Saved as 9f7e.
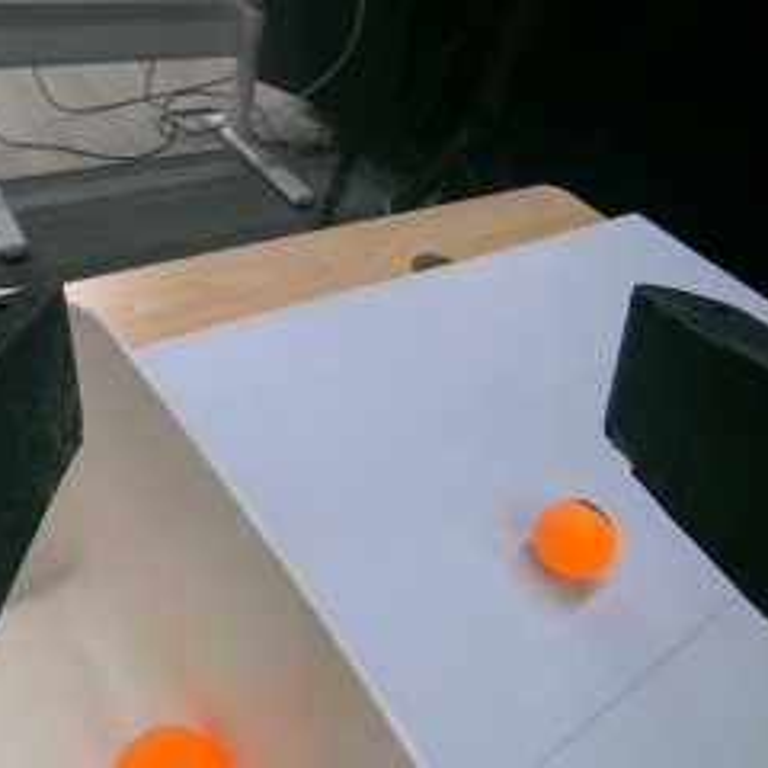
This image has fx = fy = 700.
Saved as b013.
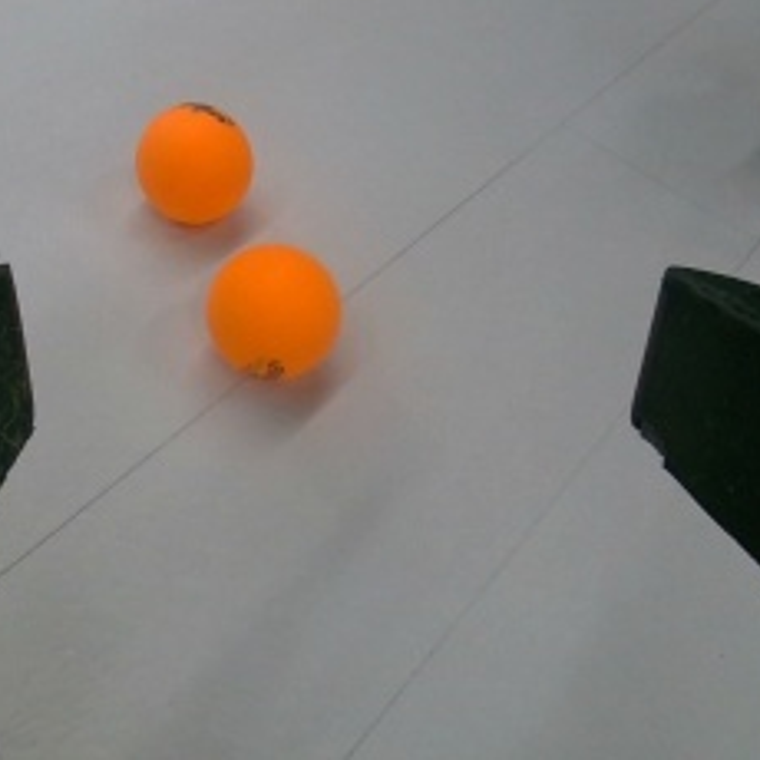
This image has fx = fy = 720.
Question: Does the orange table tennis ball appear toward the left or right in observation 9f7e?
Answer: right

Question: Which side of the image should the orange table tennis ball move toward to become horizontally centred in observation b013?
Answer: right

